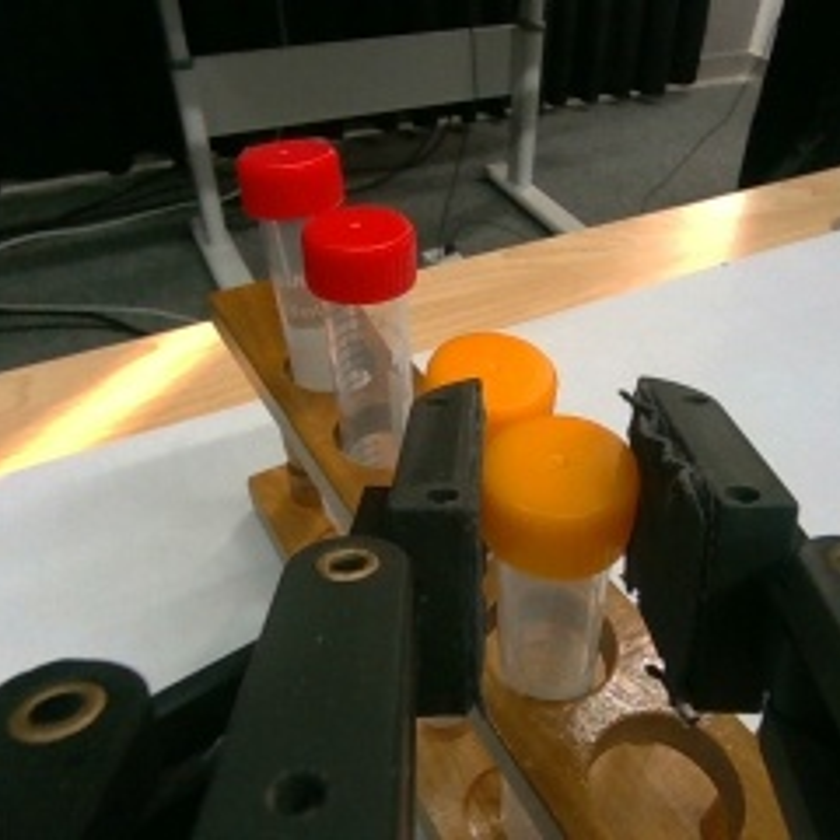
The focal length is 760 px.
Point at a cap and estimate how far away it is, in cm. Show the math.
Pixel: (288, 166)
Endpoints: (239, 180), (341, 180)
Size in the image = 341 - 239 = 102 px
Real size ≈ 2.1 cm
Depth = focal length * real size / size in the image = 760 * 2.1 / 102 = 15.6 cm
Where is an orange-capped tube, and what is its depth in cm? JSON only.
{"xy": [561, 481], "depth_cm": 8.8}
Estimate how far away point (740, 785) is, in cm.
11.2
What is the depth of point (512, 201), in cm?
189.0
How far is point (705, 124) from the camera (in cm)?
239.1
